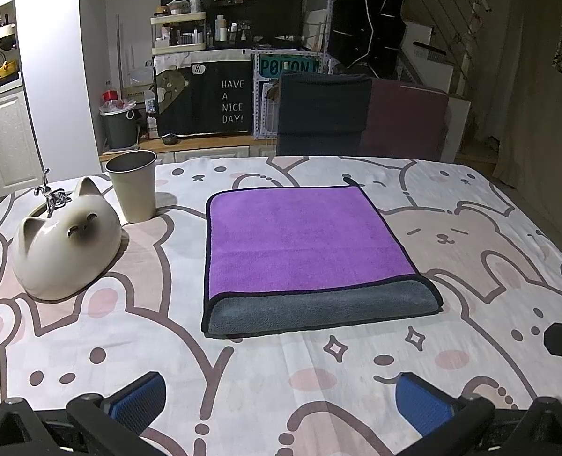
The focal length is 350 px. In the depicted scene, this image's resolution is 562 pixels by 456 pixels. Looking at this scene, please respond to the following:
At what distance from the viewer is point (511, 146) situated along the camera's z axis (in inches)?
102.60

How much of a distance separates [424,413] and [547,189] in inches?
119.44

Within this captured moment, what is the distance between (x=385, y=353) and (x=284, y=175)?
43.1cm

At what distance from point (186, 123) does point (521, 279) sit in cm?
209.9

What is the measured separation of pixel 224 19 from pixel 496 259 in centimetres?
201.5

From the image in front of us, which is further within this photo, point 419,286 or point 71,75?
point 71,75

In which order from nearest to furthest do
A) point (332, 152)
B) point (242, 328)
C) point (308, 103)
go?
point (242, 328)
point (308, 103)
point (332, 152)

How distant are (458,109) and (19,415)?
108.39 inches

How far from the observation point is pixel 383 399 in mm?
312

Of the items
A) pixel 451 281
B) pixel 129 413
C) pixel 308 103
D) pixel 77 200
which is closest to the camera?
pixel 129 413

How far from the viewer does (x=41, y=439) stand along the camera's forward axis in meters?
0.058

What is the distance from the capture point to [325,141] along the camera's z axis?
141.8 cm

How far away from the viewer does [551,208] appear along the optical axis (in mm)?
2206

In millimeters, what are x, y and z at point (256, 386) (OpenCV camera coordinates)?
(-24, 155, 319)

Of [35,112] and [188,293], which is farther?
[35,112]

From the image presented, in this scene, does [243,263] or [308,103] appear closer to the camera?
[243,263]

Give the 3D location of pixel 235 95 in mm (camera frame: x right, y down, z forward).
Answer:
(-283, -855, 2112)

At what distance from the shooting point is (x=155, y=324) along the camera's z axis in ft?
1.232

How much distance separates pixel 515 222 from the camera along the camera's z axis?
63.6 cm

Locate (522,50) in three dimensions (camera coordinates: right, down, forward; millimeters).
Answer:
(2076, -1704, 2248)

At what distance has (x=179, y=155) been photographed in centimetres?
216.0

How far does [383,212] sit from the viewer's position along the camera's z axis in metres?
0.612

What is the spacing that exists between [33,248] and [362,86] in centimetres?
128.0
